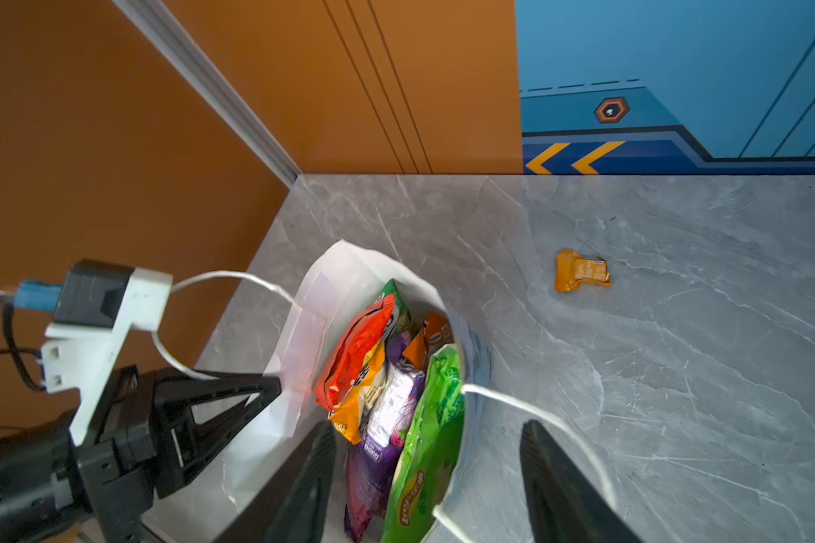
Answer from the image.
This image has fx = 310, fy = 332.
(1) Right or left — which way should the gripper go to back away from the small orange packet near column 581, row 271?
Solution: left
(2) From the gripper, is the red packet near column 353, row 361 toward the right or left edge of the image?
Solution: left
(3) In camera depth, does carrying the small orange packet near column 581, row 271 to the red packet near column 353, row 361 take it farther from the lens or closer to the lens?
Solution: closer
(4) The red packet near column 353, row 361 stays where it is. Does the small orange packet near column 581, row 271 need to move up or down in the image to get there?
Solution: down
